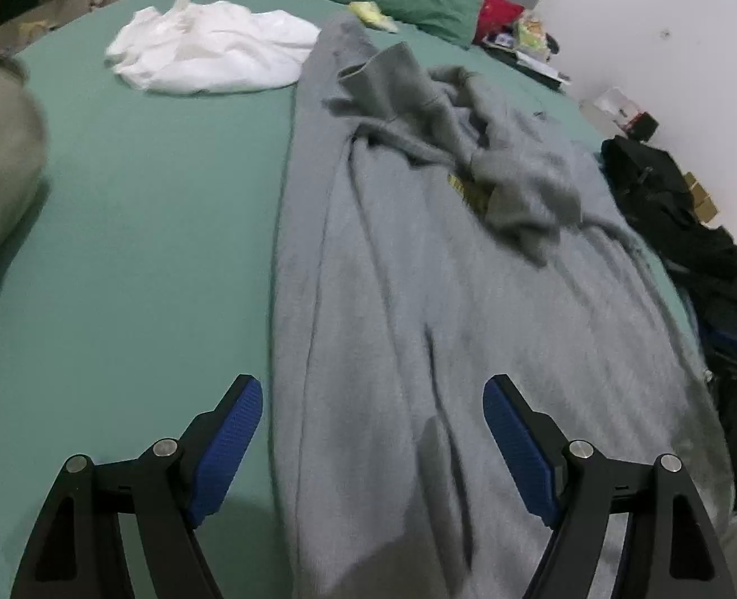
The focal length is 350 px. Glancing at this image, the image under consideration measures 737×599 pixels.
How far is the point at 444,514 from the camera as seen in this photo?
0.441ft

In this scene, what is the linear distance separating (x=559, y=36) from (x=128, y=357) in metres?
2.279

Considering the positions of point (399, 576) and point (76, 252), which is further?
point (76, 252)

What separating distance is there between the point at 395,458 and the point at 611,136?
2.314 m

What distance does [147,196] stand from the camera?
0.603 feet

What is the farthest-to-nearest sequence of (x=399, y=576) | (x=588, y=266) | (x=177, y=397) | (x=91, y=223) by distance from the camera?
(x=588, y=266) → (x=91, y=223) → (x=177, y=397) → (x=399, y=576)

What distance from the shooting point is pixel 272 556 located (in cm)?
11.2

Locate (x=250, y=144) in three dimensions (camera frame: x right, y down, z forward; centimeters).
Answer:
(-9.4, -12.1, 24.2)

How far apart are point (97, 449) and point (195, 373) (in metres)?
0.063

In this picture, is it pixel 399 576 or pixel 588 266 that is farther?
pixel 588 266

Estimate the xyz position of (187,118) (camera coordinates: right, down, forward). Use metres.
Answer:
(-0.156, -0.152, 0.237)

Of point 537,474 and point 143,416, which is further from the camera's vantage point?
point 143,416

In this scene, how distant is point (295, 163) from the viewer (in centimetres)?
22.7

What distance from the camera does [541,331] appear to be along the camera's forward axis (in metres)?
0.231

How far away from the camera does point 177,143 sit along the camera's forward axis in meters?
0.218

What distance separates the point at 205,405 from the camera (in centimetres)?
13.9

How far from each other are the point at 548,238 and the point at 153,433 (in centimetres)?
30.2

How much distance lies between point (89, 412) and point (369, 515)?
0.134 meters

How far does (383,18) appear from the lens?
60.9 cm

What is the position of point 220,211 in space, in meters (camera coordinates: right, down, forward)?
(-0.093, -0.054, 0.198)

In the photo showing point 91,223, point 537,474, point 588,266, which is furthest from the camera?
point 588,266

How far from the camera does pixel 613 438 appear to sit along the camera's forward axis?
0.202m

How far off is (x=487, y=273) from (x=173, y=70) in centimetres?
34.6
